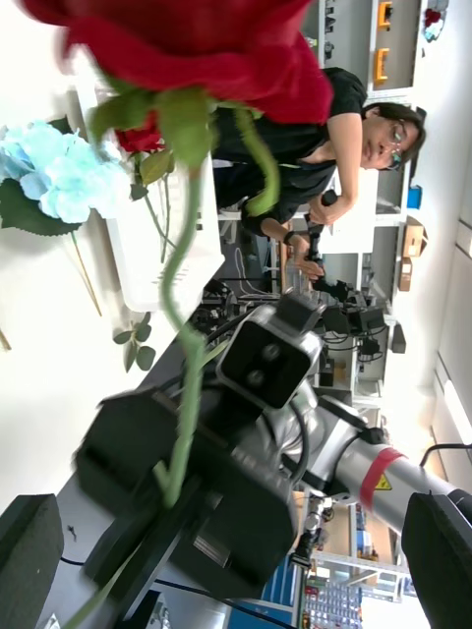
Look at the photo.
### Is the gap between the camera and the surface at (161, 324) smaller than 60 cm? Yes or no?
No.

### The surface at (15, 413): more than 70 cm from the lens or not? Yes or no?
No.

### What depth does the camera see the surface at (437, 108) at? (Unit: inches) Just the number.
182.6

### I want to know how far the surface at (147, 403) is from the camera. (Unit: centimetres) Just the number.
19.3

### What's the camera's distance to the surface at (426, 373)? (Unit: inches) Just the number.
234.8

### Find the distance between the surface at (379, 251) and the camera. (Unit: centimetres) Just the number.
536.0

